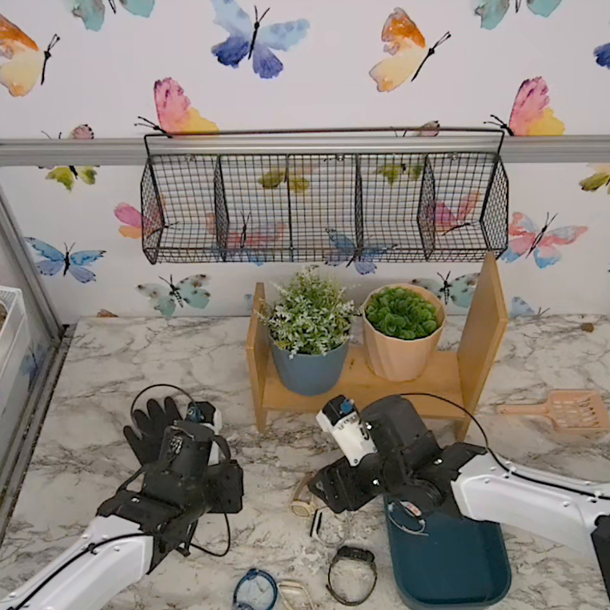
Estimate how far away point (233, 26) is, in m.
0.841
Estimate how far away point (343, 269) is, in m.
1.190
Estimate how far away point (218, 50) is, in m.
0.864
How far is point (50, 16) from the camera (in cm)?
82.2
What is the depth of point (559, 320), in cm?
124.3
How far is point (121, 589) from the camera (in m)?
0.568
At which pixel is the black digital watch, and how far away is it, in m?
(355, 551), 0.874 m
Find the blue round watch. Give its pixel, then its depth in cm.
(255, 591), 89.0 cm
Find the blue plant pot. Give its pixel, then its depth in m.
(313, 375), 1.044 m
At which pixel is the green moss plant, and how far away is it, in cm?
(399, 312), 98.1 cm
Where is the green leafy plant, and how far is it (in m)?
(307, 317), 0.906 m
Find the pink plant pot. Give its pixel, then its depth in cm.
(403, 323), 97.7 cm
